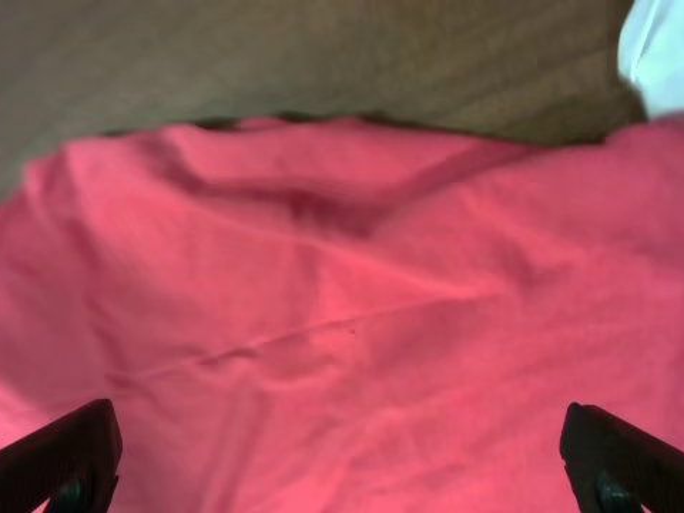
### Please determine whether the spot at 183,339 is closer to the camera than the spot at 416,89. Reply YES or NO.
NO.

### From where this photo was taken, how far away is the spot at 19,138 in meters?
0.296

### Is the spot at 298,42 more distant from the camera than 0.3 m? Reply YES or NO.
NO.

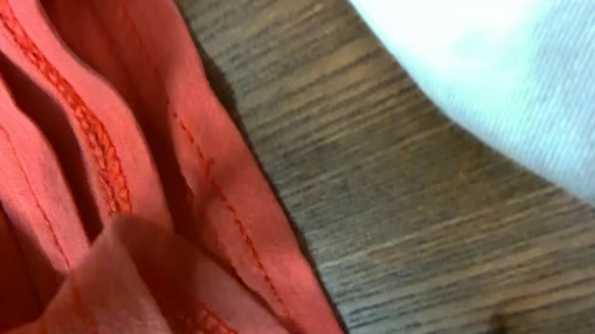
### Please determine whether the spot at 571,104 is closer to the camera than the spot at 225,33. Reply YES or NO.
YES.

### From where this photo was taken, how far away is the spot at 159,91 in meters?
0.097

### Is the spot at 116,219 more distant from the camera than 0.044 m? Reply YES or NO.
YES.

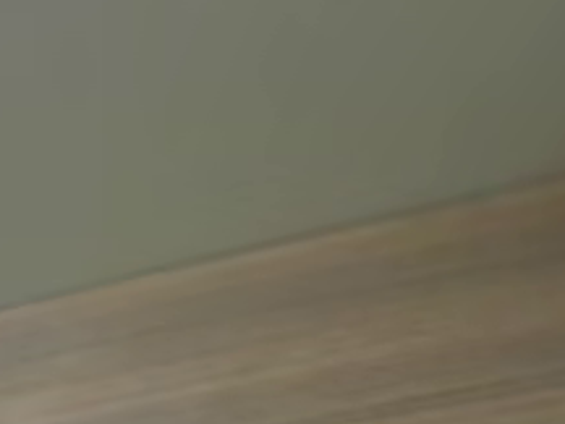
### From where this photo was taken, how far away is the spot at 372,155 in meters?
0.609

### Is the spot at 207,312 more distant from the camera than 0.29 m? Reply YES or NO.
YES.

